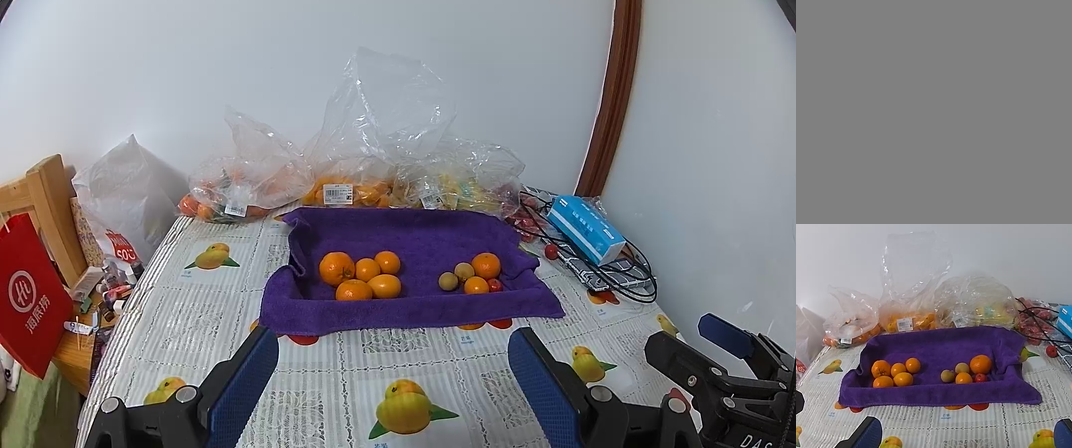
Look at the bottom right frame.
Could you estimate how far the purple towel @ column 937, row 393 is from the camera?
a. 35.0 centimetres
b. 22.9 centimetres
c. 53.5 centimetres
a
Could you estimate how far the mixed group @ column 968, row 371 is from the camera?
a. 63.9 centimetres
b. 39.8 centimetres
b
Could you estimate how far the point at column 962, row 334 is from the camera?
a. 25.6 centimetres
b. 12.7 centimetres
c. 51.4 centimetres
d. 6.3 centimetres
c
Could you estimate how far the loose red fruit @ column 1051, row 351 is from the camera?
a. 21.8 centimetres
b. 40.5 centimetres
b
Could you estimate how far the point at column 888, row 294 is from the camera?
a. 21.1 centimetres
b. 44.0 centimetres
b
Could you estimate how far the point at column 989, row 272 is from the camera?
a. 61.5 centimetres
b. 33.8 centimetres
a
